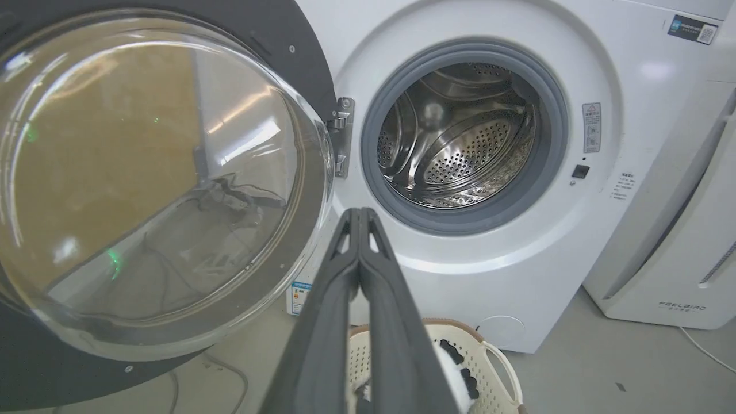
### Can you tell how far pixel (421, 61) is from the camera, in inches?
Around 16.4 in.

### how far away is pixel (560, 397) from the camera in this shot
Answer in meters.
About 0.599 m.

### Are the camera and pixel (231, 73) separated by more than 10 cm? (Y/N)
Y

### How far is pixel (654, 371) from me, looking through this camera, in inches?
Maybe 26.1 in.

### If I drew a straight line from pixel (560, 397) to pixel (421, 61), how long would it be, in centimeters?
About 76.0 cm.

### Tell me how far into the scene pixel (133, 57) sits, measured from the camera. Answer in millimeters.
Looks like 195 mm.

